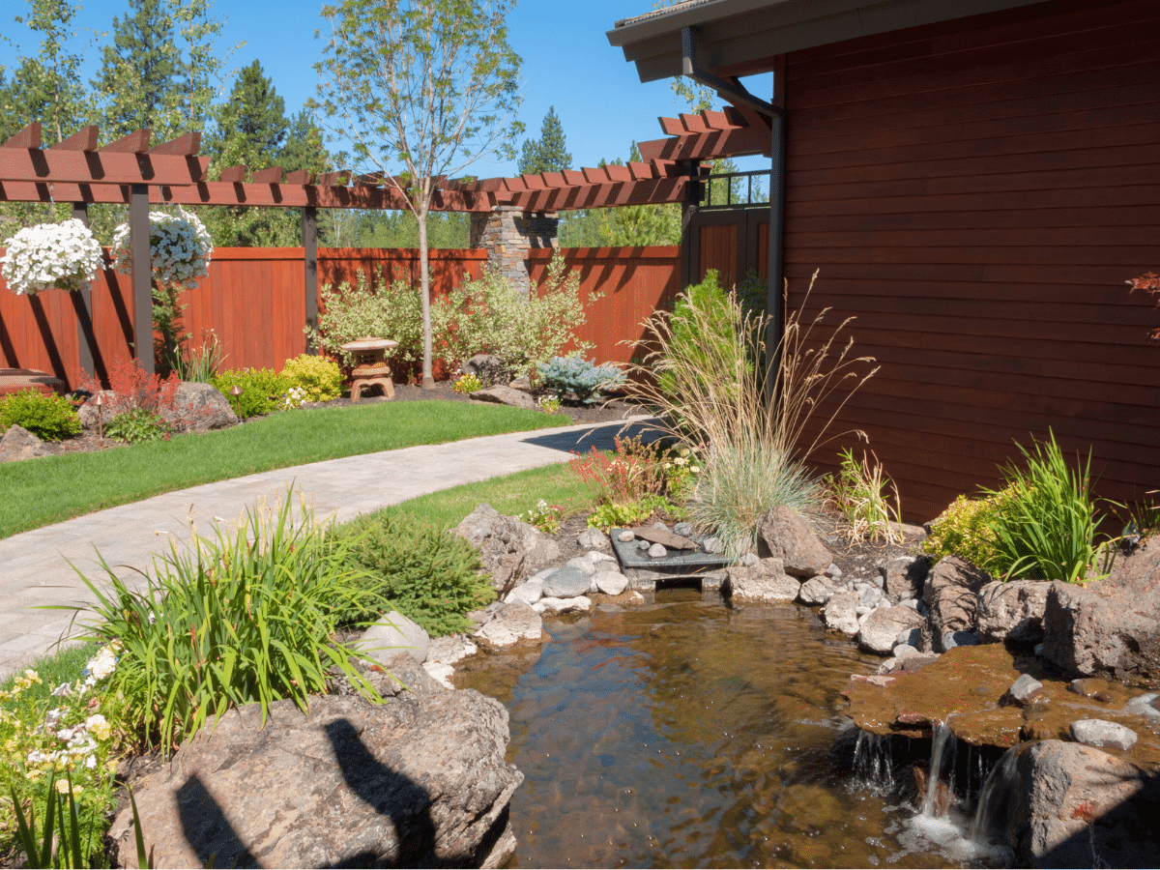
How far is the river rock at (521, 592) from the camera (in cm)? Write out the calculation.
Edge pixels: (504, 603), (542, 582)
True size: about 25.6 cm
Size in pixels = sqrt((542 - 504)^2 + (603 - 582)^2) = 43 px
Focal length: about 880 px
Distance = focal length * true size / size in pixels = 880 * 25.6 / 43 = 523.9 cm
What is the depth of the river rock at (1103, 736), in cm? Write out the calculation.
Edge pixels: (1069, 727), (1136, 740)
True size: about 22.0 cm
Size in pixels = sqrt((1136 - 1069)^2 + (740 - 727)^2) = 68 px
Distance = focal length * true size / size in pixels = 880 * 22.0 / 68 = 284.7 cm
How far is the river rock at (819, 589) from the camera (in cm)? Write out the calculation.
Edge pixels: (799, 589), (835, 589)
True size: about 21.3 cm
Size in pixels = 835 - 799 = 36 px
Distance = focal length * true size / size in pixels = 880 * 21.3 / 36 = 520.7 cm
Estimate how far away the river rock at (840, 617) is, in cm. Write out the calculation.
Edge pixels: (849, 591), (849, 637)
True size: about 25.3 cm
Size in pixels = 637 - 591 = 46 px
Distance = focal length * true size / size in pixels = 880 * 25.3 / 46 = 484.0 cm
